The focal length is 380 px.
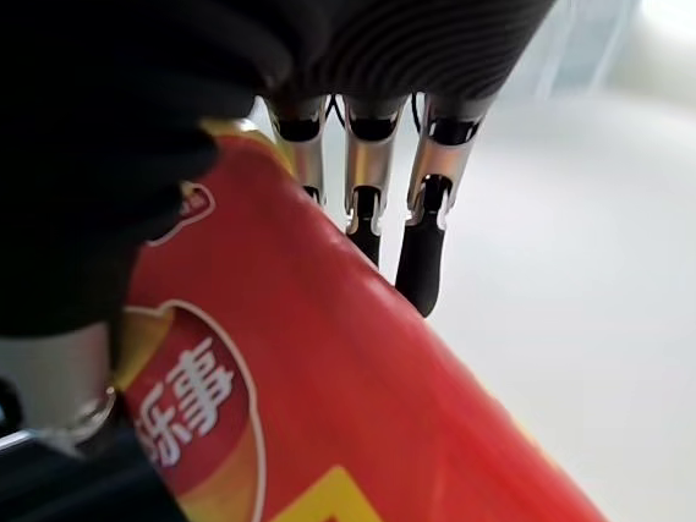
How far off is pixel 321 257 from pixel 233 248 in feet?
0.065

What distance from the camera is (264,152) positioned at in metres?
0.099

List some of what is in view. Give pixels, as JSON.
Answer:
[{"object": "red can", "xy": [361, 432]}]

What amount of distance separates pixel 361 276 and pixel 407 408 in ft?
0.094

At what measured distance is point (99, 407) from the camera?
74 mm

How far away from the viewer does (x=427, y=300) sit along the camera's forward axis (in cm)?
15.9

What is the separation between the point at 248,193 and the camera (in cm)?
9.1

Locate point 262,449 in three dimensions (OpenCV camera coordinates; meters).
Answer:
(-0.016, 0.035, 0.069)

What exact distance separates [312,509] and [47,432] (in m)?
0.053

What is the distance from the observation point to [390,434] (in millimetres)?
67

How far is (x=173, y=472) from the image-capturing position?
73 mm

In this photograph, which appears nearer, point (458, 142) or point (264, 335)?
point (264, 335)

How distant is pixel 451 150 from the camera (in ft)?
0.412

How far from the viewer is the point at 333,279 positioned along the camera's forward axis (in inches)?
3.20

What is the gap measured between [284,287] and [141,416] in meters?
0.040

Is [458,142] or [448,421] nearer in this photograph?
[448,421]

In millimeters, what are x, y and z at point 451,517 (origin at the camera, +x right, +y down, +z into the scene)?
(17, 42, 61)
